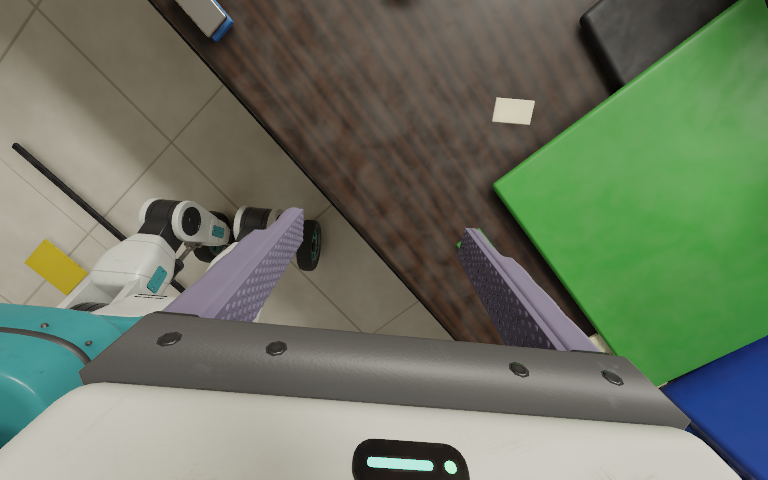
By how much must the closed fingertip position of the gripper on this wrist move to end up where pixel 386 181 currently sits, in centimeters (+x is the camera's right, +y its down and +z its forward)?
(0.5, -9.4, 29.0)

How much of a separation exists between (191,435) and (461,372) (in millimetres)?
54

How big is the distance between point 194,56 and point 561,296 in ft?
4.625

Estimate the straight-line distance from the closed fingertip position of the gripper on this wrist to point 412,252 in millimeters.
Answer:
334

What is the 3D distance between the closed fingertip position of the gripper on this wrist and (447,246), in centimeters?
34.4

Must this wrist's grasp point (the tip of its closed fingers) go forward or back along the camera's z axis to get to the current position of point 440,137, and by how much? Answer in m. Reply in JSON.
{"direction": "forward", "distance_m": 0.267}

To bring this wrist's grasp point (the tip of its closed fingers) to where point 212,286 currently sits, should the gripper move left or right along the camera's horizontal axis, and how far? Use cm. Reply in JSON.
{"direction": "left", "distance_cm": 6.0}

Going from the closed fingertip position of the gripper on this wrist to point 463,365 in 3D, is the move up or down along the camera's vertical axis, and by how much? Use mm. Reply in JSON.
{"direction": "down", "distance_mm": 34}

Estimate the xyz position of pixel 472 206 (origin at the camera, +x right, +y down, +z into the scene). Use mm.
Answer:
(152, -58, 509)

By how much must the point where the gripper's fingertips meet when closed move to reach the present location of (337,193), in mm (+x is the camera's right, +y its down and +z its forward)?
(-79, -75, 297)

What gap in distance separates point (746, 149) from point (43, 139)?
2076 mm

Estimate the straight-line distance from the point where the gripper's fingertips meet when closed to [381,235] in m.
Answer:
0.319

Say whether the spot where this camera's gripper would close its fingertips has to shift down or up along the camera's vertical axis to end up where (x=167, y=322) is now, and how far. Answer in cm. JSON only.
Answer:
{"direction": "down", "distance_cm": 2.4}

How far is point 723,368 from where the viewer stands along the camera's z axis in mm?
572

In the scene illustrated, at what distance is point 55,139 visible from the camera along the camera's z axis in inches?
47.08

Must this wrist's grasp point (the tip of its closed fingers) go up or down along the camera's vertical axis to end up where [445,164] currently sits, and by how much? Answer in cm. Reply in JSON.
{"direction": "up", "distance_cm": 12.0}

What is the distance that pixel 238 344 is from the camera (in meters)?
0.069

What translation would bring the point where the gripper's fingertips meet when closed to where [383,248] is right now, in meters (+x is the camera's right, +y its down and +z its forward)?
(0.000, 0.019, 0.327)

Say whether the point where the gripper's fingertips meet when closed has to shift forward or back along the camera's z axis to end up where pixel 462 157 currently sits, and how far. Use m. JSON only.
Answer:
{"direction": "forward", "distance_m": 0.276}

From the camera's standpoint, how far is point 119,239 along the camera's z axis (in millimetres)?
1297
